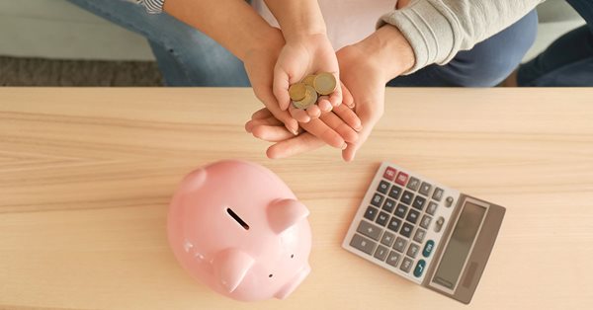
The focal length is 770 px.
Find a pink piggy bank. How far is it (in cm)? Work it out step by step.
Pixel: (240, 231)
Edges: (182, 182), (301, 281)
Apparent size = √((301 - 182)² + (281 - 182)²) = 155 px
True size ≈ 16.8 cm
Depth = focal length · true size / apparent size = 770 · 16.8 / 155 = 83.5 cm
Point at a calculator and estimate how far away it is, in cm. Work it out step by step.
Pixel: (425, 231)
Edges: (360, 205), (486, 259)
Apparent size = √((486 - 360)² + (259 - 205)²) = 137 px
True size ≈ 16.3 cm
Depth = focal length · true size / apparent size = 770 · 16.3 / 137 = 91.6 cm
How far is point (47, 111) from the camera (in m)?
0.975
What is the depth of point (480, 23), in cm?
95.3
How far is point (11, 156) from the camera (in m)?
0.953
